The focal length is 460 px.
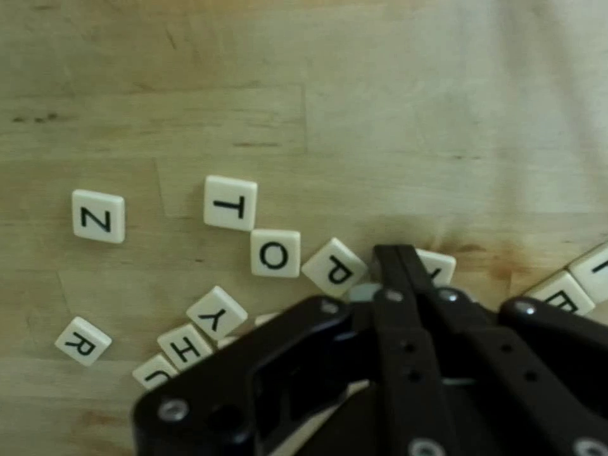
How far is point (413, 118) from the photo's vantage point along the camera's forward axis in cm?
15.4

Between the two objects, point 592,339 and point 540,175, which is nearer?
point 592,339

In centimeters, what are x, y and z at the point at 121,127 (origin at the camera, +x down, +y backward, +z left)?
(-3.6, -16.6, 6.5)

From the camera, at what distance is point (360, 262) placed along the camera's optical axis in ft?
0.579

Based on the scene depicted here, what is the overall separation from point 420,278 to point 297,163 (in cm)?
5.9

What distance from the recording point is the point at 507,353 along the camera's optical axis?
0.095 m

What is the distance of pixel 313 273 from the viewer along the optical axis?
179 mm

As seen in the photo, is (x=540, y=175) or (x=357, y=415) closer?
(x=357, y=415)

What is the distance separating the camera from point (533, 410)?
0.250ft

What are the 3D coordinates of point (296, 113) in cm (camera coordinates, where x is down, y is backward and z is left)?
(-3.9, -15.8, 0.3)

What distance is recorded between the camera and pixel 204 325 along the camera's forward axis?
192 millimetres

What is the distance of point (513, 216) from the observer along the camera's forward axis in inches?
6.46

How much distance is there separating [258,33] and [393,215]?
0.077 metres

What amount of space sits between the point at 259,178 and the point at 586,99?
11.0cm

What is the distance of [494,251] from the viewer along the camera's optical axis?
17.0 cm

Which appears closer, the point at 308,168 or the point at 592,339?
the point at 592,339

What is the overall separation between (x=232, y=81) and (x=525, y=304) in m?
0.112

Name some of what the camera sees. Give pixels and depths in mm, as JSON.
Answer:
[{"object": "half-hidden tile", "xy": [560, 292], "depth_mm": 170}]
